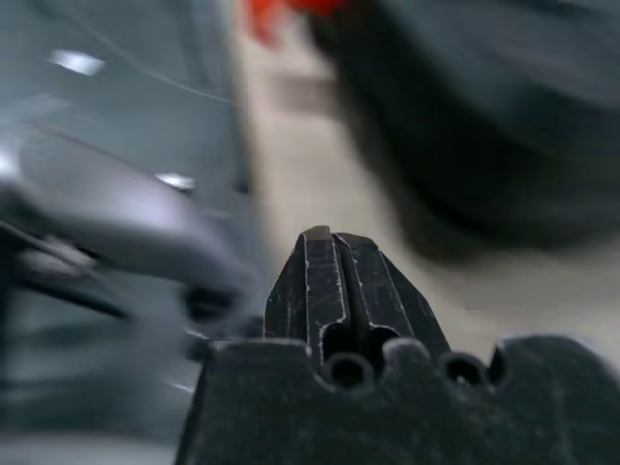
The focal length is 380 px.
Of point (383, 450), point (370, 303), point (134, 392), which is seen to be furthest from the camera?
point (134, 392)

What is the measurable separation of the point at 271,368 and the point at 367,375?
1.7 cm

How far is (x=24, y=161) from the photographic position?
28.5 centimetres

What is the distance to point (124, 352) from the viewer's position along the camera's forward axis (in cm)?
84.6

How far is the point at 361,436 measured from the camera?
1.87 inches

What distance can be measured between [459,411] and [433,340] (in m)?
0.015

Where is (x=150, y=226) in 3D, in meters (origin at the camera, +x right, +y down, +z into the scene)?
(-0.139, -0.004, 0.342)

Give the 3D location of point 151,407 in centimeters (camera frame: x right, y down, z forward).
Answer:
(-33.0, 38.0, 81.3)

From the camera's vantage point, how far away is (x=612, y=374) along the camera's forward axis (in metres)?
0.055

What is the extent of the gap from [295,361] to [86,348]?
0.959 m

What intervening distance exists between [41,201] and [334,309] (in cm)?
29.9

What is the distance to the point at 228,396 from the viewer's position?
5.3cm

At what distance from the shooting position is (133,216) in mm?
330

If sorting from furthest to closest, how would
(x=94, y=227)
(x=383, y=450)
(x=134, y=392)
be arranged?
1. (x=134, y=392)
2. (x=94, y=227)
3. (x=383, y=450)

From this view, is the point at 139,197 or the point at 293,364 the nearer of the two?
the point at 293,364

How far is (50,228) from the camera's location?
0.295 metres

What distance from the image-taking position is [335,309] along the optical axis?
6.7 cm

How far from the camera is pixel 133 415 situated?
807mm

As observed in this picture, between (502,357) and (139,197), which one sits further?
(139,197)

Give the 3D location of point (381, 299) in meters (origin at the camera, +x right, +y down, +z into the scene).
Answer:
(0.014, 0.012, 0.069)

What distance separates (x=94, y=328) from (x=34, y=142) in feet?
2.262

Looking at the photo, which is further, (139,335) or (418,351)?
(139,335)

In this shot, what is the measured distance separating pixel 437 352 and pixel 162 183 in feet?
1.182
